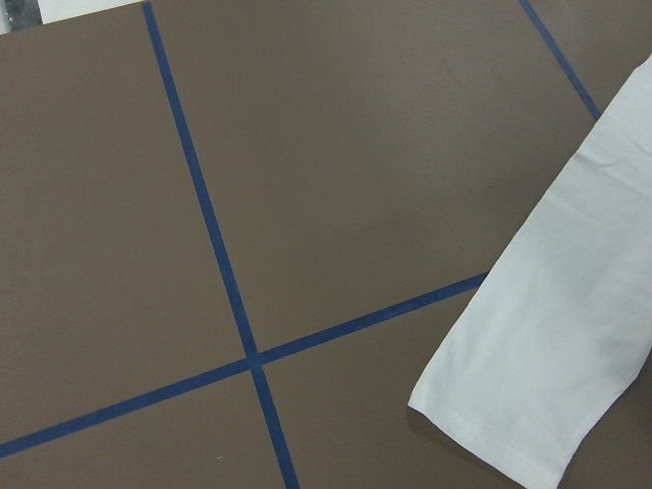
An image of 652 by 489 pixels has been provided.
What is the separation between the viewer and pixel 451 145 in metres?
0.465

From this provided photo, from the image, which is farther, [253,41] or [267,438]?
[253,41]

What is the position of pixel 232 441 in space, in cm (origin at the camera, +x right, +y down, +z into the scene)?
(-7.3, 15.0, 36.7)

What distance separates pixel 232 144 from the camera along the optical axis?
45.4cm

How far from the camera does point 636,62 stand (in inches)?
20.11

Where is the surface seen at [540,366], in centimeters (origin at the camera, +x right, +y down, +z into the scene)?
(17.8, 9.9, 39.5)

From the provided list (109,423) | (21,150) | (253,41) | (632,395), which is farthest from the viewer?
(253,41)

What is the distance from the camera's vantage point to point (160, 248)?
41.6 centimetres

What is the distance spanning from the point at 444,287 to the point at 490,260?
51mm

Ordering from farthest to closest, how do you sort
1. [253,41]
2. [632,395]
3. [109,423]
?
1. [253,41]
2. [632,395]
3. [109,423]

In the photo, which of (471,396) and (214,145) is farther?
(214,145)

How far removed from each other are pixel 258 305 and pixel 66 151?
0.770 ft

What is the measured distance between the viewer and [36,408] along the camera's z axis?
14.47 inches

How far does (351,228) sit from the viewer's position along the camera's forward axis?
1.411 ft

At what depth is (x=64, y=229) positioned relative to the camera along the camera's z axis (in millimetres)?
417

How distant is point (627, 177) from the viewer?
1.508 feet

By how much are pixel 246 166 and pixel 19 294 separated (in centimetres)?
22.1

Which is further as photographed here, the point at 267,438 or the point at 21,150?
the point at 21,150

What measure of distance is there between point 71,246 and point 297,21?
32.1 cm

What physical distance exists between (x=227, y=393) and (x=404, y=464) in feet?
0.489

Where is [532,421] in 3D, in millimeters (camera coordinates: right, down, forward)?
(165, 140, 380)

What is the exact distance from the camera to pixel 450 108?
0.479 m

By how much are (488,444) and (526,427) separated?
34 mm
